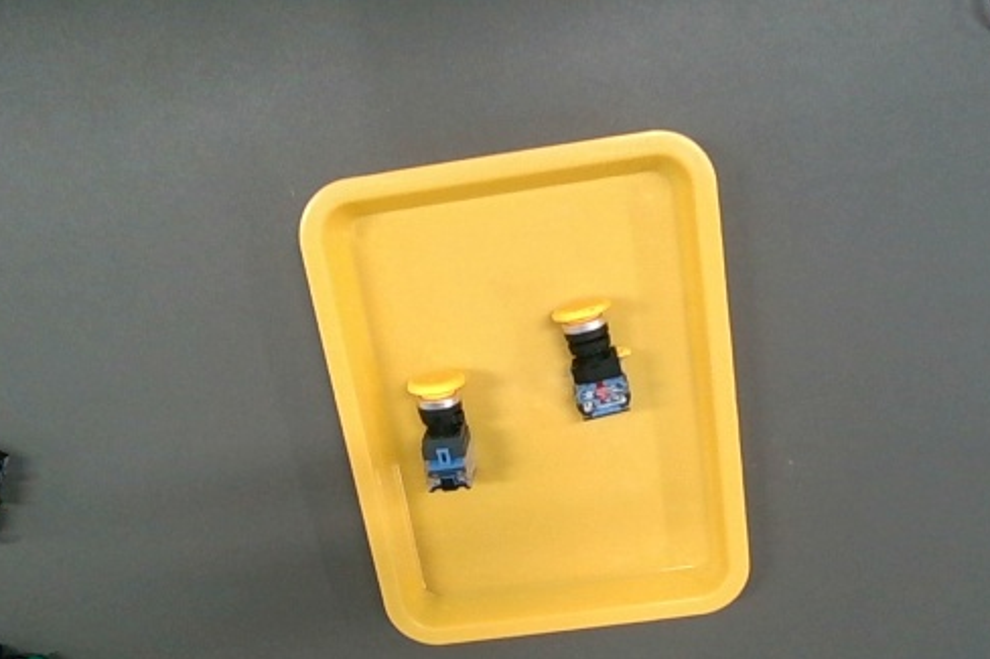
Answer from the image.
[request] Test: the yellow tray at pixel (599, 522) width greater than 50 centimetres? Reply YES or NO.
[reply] NO
